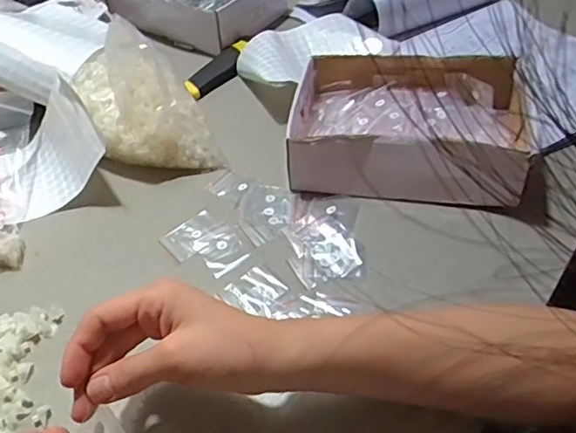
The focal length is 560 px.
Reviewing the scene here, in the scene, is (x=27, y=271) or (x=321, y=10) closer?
(x=27, y=271)

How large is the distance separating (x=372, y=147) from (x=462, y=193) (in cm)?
9.4

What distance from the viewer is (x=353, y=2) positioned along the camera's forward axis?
0.744m

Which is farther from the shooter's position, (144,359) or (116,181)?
(116,181)

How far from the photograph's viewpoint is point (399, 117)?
0.584 meters

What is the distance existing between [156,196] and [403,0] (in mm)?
587

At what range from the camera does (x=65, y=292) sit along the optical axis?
509mm

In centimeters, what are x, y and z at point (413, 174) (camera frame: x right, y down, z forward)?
(12.0, -4.0, 54.3)

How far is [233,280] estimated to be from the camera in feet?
1.640

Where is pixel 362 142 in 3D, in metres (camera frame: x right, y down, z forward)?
(0.071, -0.070, 0.539)

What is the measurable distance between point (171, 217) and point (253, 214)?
0.083m

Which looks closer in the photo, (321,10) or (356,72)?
(356,72)

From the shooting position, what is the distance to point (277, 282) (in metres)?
0.499

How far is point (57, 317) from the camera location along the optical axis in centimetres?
48.0

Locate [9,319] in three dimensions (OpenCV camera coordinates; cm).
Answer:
(-24.1, 8.9, 47.3)

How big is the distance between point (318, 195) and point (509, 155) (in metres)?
0.181

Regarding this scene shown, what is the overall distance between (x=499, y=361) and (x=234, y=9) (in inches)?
22.89

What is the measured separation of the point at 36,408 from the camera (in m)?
0.424

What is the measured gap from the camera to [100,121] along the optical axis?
59.1 centimetres

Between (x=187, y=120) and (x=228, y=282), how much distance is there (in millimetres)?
195

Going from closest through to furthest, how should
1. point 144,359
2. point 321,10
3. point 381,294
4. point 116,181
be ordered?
point 144,359
point 381,294
point 116,181
point 321,10

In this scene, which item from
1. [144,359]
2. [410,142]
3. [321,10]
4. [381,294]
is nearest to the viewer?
[144,359]

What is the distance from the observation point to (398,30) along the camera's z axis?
3.188ft
